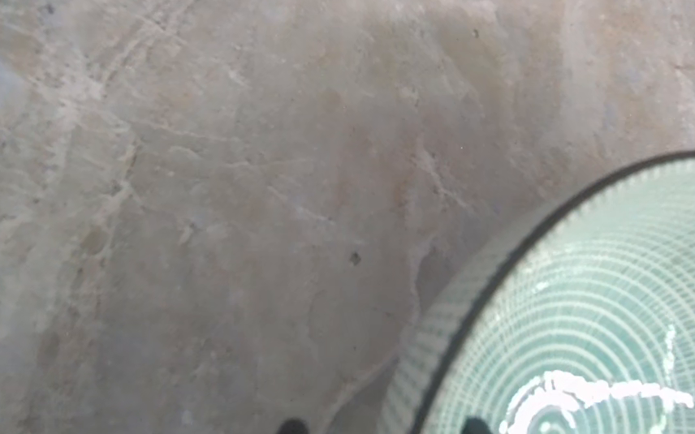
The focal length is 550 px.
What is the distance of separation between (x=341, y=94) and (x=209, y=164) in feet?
0.11

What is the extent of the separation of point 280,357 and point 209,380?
0.01m

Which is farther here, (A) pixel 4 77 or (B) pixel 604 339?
(B) pixel 604 339

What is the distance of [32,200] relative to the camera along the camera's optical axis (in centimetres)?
10.9

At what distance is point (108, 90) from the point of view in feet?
0.37

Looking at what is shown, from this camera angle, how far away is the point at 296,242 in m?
0.12

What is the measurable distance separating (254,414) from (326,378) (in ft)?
0.05

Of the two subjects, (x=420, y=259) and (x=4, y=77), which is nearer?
(x=4, y=77)

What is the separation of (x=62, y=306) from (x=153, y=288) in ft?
0.05

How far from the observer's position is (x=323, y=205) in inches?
4.91

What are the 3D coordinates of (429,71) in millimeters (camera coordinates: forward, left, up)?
(131, -21, 34)

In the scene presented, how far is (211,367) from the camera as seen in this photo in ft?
0.39

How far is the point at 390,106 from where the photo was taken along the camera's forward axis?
12.8 cm

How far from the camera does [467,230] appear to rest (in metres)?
0.14

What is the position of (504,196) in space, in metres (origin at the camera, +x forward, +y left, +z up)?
(0.137, -0.040, 0.005)

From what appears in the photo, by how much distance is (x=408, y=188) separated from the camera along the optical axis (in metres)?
0.13

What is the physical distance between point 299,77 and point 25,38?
0.177ft

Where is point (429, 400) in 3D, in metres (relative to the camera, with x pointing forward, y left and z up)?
(0.068, -0.010, -0.020)

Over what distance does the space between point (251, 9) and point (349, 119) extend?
0.03m

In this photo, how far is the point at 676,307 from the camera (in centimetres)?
12.1
